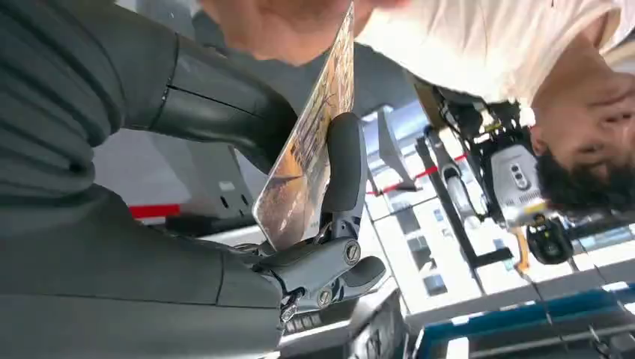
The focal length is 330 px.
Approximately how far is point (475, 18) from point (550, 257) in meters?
1.693

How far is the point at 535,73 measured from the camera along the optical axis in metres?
0.632

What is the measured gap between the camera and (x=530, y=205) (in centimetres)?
158.7

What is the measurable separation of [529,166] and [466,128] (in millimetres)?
426

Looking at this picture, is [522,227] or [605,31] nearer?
[605,31]

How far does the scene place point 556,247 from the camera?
1732 mm

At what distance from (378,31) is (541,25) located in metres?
0.302

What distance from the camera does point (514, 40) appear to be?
0.589 meters

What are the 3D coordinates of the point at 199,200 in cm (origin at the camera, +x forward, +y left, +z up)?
(109.8, 40.2, -6.5)

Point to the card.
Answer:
[309, 146]

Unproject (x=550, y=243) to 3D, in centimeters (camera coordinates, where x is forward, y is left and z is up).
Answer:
(173.9, -126.1, -33.6)

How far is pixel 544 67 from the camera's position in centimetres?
62.5

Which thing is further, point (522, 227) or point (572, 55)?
point (522, 227)

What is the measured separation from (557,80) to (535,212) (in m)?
1.227

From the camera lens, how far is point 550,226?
1.736 m

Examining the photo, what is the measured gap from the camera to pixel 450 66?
0.612m

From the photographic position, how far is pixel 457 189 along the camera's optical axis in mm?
1769
